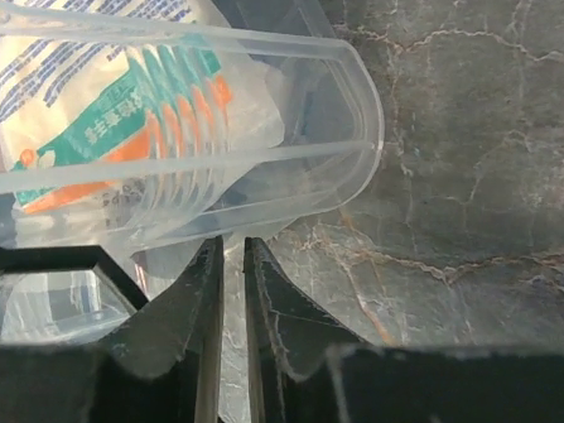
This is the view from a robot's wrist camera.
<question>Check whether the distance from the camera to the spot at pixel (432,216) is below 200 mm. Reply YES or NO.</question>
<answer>YES</answer>
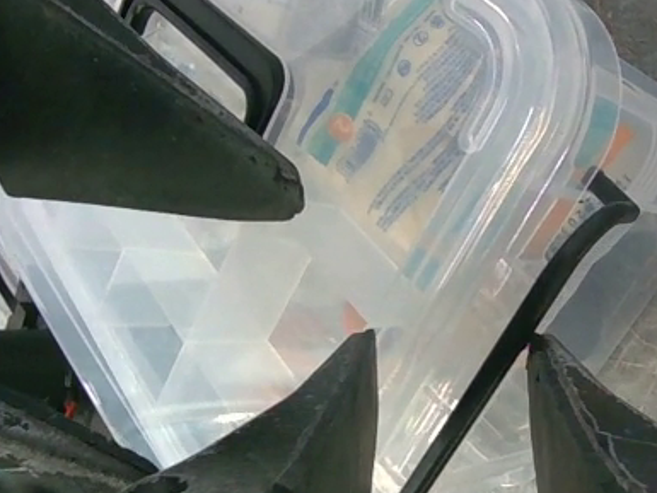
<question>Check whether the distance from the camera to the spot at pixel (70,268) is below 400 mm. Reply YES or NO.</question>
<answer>YES</answer>
